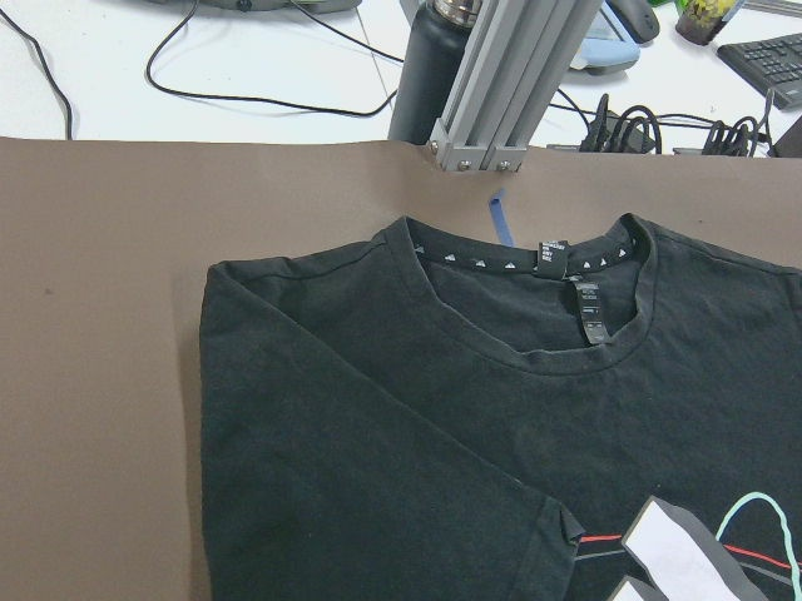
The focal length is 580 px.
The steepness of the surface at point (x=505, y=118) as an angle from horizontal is 90°.
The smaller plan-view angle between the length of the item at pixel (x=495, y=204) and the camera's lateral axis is 85°.
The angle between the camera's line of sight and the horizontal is 52°.
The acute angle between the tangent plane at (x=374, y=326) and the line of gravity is 85°.
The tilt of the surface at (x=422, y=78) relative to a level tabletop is 87°.
